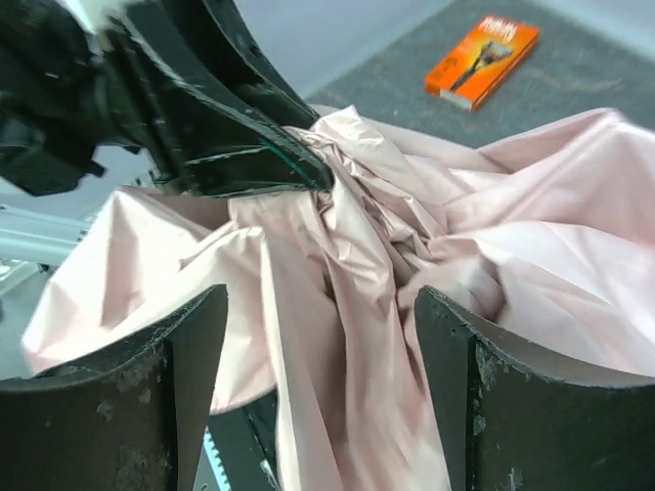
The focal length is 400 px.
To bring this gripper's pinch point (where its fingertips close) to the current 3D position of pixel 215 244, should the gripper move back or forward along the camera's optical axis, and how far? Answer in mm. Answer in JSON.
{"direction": "forward", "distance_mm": 43}

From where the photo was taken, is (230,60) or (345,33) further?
(345,33)

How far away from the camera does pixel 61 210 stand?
2.424 feet

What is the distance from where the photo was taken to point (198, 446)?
115 mm

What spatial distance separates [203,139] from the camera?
215 millimetres

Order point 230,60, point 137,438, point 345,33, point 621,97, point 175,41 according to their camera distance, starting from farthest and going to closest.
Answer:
point 345,33 > point 621,97 > point 230,60 > point 175,41 > point 137,438

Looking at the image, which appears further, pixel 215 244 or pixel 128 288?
pixel 128 288

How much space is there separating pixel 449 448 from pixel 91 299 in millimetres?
280

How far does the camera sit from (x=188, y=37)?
21.0 cm

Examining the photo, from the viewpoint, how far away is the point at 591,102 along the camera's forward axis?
584 mm

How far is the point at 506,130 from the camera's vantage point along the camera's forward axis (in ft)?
1.98

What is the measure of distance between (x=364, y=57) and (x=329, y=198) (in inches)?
25.77

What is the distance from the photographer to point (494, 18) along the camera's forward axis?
26.89 inches

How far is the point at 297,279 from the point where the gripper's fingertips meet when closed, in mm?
45

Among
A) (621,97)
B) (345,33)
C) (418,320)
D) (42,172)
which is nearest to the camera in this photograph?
(418,320)

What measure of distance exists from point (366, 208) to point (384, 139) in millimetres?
36

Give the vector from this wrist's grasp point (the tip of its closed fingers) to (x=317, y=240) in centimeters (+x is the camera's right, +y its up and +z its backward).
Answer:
(-0.2, 2.1, -5.6)

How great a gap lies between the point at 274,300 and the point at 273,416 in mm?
387

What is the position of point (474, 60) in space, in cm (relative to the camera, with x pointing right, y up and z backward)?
(24.4, 30.6, -65.3)

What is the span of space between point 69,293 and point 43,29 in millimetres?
180

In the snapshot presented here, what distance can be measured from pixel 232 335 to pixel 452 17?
0.76 metres

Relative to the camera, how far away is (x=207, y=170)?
222mm

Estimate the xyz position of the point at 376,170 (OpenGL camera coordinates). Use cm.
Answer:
(2.6, 3.9, -20.5)

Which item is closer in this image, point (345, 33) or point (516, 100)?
point (516, 100)

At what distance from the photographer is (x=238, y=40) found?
0.21 metres

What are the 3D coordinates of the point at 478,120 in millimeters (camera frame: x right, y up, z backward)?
(239, 199, -625)

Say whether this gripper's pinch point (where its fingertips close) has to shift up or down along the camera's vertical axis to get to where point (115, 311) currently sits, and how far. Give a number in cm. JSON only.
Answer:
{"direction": "down", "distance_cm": 3.1}
